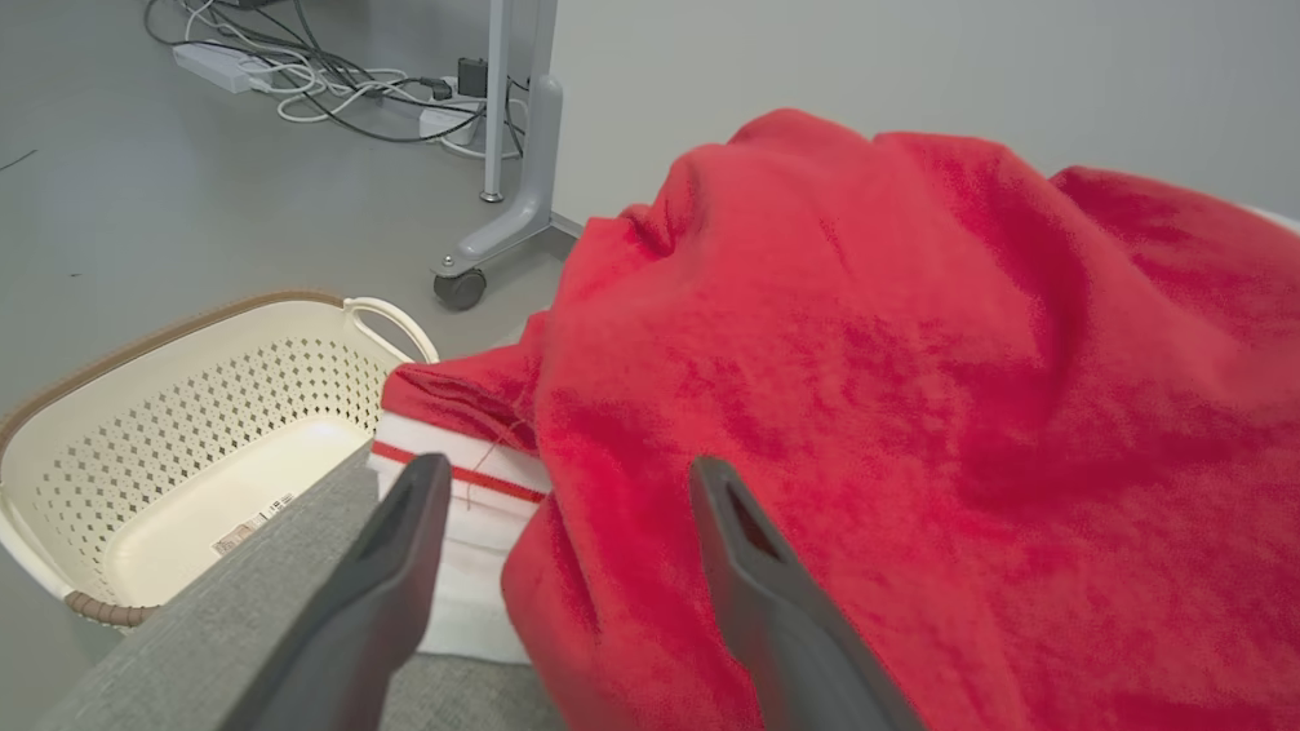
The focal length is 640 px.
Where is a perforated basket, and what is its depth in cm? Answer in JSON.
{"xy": [192, 461], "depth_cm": 56.1}
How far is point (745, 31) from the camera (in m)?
0.606
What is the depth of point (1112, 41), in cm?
45.8
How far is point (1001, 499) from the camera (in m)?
0.116
